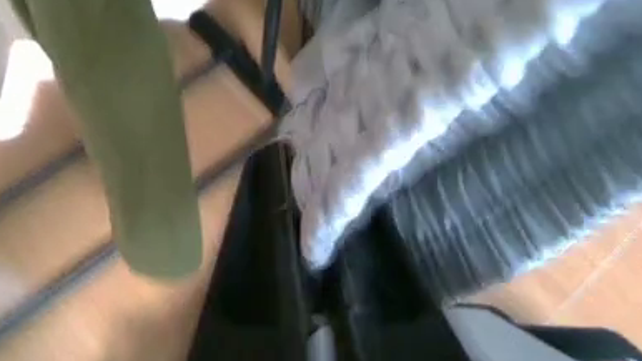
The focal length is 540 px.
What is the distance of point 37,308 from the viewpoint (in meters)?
0.672

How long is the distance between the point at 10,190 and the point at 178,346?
0.327m

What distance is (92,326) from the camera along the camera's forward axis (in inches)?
26.58

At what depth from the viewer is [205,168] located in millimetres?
798

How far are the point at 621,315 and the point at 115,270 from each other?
29.03 inches

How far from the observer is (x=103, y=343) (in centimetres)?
67.0

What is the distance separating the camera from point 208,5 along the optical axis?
898 millimetres

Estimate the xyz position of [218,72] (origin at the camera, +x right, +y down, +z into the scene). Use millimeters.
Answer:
(-162, -172, 854)

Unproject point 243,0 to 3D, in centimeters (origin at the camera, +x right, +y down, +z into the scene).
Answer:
(-13.1, -30.4, 91.2)

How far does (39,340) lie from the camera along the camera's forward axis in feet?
2.159

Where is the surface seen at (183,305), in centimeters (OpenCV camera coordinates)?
(-18.4, 16.7, 71.4)

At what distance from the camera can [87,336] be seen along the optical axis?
0.670m

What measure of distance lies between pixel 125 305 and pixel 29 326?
4.91 inches

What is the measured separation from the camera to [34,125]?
2.529 feet

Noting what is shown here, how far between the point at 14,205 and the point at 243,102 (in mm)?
366

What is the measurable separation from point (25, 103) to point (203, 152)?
28.0 centimetres

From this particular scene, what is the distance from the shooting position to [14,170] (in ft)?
2.427
